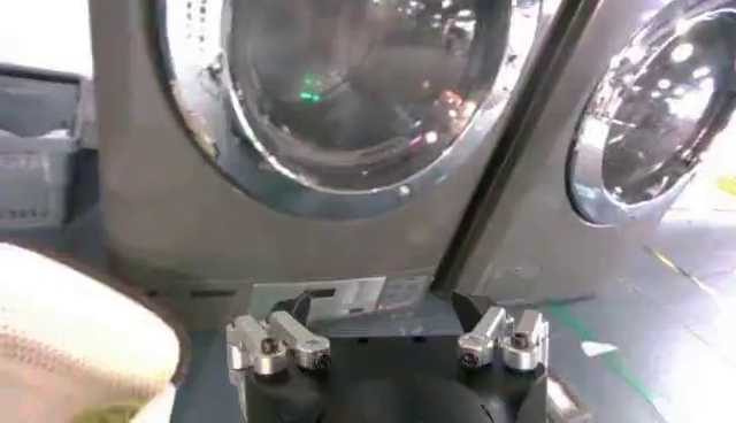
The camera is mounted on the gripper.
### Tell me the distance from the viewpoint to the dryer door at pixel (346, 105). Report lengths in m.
0.645 meters

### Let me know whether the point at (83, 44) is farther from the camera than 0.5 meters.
Yes

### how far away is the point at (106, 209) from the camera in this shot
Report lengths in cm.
54.0 centimeters

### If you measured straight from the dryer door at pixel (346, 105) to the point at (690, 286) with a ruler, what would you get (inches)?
66.9 inches

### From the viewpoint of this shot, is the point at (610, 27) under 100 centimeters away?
Yes

